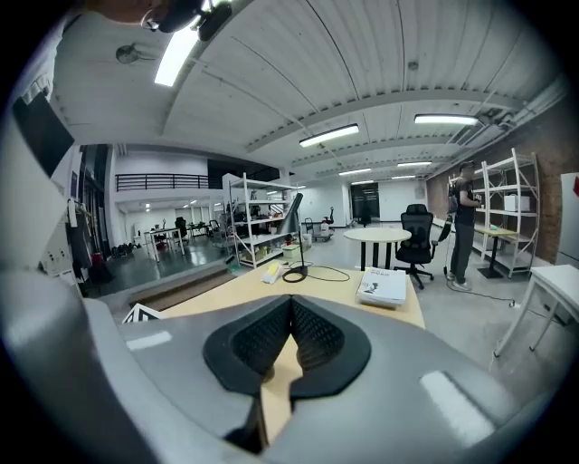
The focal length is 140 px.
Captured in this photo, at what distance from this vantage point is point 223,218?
5.319 meters

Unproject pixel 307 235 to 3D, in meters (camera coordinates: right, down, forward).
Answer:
(0.381, 0.180, 3.772)

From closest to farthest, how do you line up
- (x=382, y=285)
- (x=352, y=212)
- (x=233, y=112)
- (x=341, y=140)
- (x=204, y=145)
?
1. (x=382, y=285)
2. (x=233, y=112)
3. (x=204, y=145)
4. (x=341, y=140)
5. (x=352, y=212)

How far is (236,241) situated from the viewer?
278.3 cm

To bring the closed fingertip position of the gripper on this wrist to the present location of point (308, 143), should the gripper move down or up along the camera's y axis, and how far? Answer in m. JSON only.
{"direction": "up", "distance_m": 1.667}

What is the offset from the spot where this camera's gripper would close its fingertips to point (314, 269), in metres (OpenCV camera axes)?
(0.146, 0.219, 0.771)

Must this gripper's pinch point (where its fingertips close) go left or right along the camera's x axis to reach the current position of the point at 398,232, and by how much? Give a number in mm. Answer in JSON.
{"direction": "right", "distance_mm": 1513}

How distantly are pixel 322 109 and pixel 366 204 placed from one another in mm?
4387

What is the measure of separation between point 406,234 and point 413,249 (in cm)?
36.1

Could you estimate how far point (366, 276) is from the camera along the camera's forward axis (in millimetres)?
576

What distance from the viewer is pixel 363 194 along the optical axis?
5190 millimetres

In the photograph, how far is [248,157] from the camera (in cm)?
306.2

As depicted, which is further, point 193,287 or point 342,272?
point 193,287

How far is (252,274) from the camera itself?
87.4 cm

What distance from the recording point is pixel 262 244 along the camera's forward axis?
3.081 m

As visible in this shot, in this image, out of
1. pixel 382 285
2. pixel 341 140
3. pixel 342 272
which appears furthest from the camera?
pixel 341 140

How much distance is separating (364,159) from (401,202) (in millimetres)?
2548

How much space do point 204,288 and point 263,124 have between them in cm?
294.2

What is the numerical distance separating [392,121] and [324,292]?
3.228 m

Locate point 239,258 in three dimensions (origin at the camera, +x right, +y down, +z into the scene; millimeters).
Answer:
(-1193, 660, 2831)

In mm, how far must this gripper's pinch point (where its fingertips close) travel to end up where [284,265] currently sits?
886

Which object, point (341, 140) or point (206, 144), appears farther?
point (341, 140)

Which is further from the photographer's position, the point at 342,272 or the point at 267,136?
the point at 267,136

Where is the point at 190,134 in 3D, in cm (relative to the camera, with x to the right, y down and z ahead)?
(-190.5, -174.0, 184.9)

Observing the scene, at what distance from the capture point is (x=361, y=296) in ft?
1.555

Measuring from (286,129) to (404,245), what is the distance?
9.343ft

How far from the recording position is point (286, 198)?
3.963 metres
